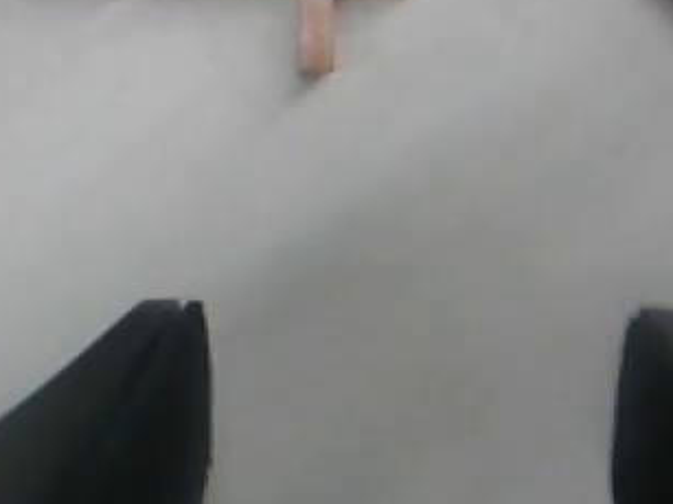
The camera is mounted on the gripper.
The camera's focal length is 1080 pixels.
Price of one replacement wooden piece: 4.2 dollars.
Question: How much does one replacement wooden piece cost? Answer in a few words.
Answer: 4.2 dollars

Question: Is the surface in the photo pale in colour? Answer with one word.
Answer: Yes

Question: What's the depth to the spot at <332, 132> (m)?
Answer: 0.218 m.

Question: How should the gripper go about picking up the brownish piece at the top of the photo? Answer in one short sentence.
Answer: Move so that the whole piece is in view, then close the fingers on it gently.

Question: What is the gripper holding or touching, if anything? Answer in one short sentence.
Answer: The gripper doesn't appear to be holding anything, as the space between its dark fingers is empty.

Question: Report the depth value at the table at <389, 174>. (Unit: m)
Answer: 0.220 m.

